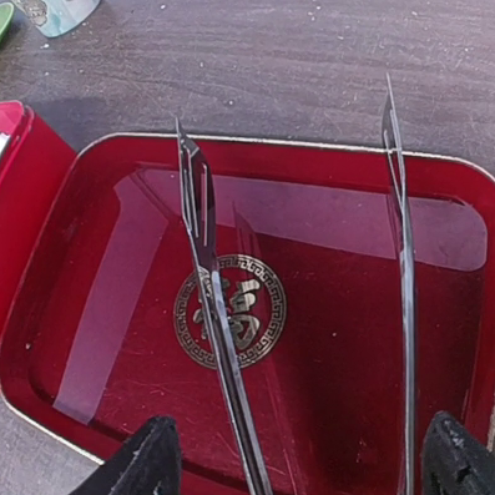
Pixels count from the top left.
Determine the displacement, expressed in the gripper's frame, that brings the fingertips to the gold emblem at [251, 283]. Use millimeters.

left by 21, down by 21, forward by 101

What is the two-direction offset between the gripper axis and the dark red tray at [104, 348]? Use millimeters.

left by 97, down by 54

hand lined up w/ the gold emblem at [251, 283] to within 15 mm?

No

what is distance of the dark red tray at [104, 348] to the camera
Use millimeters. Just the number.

193

